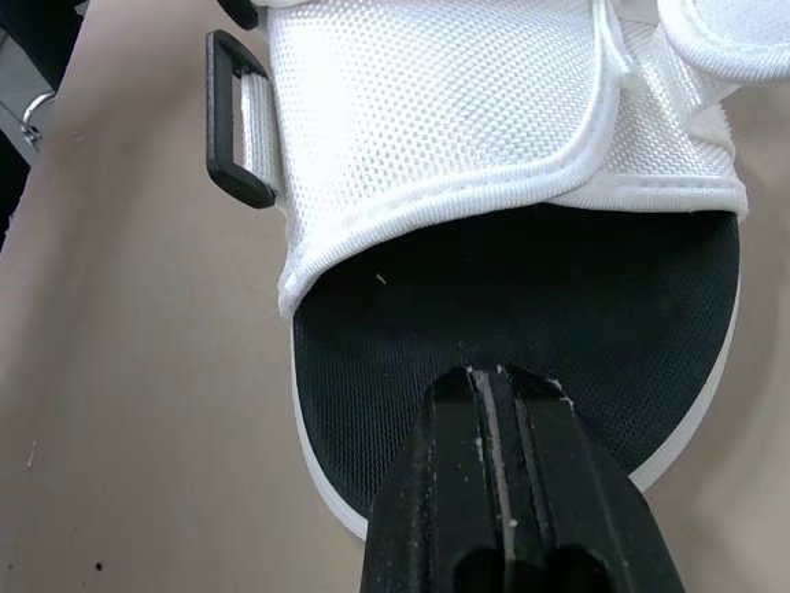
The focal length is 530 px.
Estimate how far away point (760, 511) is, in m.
0.105
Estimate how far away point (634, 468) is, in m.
0.098
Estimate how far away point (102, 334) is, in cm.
15.7
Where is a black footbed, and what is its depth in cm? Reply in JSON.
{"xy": [611, 305], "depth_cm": 11.6}
